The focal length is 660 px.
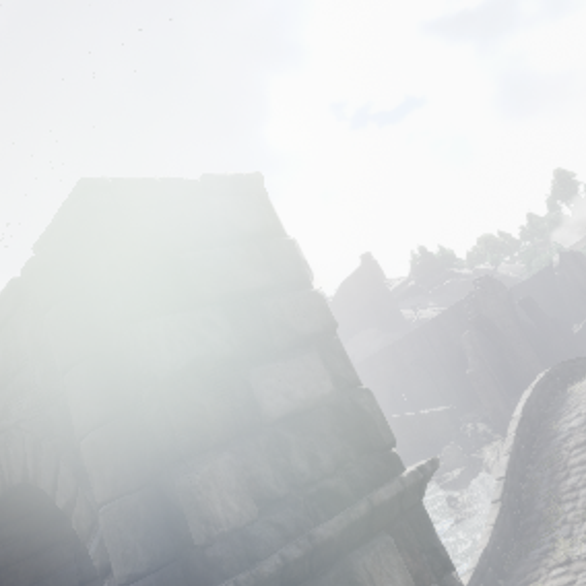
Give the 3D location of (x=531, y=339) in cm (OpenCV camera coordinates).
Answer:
(1479, 251, 4427)

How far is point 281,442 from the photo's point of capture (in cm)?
665

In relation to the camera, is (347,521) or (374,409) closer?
(347,521)

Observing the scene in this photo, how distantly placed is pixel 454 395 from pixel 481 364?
547 inches

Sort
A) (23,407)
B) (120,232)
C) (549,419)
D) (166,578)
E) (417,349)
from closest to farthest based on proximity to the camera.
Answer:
(166,578) → (120,232) → (23,407) → (549,419) → (417,349)

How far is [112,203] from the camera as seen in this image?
258 inches

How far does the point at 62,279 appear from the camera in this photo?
21.9ft

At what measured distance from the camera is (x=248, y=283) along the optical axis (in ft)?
23.6

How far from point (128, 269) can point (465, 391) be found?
49.4 m

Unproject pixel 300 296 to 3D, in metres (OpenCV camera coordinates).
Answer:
(0.05, -0.01, 7.63)

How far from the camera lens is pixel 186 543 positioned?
6056mm

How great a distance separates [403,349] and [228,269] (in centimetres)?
5007

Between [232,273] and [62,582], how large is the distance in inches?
230

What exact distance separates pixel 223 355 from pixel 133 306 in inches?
39.5

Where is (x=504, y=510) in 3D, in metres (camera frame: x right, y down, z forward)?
(4.83, 4.85, 17.18)

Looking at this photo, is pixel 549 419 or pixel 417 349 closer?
pixel 549 419

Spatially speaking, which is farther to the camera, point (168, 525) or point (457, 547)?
point (457, 547)

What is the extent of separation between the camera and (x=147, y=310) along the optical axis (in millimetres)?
6335

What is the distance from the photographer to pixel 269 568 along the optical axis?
5.74 m

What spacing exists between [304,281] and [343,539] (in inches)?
105

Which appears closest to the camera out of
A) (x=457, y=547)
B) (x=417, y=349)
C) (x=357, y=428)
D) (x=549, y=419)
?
(x=357, y=428)

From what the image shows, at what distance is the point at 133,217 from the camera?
6691mm

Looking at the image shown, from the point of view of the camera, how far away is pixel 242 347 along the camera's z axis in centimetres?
675
